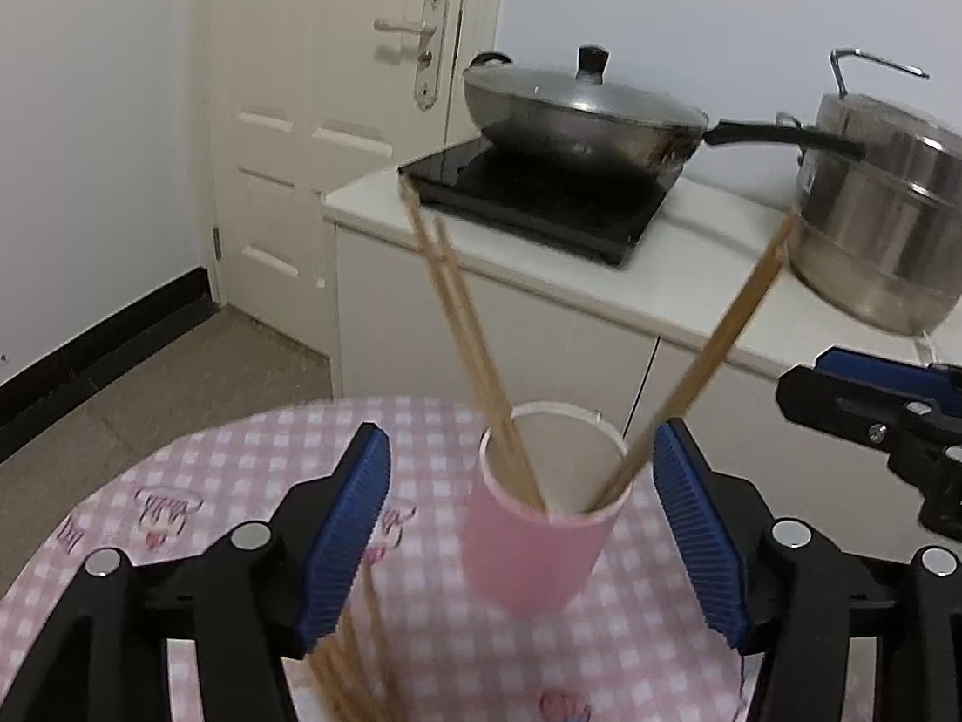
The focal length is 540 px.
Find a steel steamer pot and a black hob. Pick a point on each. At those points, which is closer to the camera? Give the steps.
Steel steamer pot: pixel (902, 217), depth ≈ 47.0 cm
Black hob: pixel (545, 191), depth ≈ 60.0 cm
Compare the depths: 47.0 < 60.0
Closer: steel steamer pot
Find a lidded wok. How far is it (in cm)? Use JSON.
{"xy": [588, 121], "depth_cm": 54.0}
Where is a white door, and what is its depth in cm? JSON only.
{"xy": [344, 43], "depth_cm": 105.3}
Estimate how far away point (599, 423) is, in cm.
29.2
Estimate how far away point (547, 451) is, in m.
0.30
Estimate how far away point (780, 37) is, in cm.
72.5
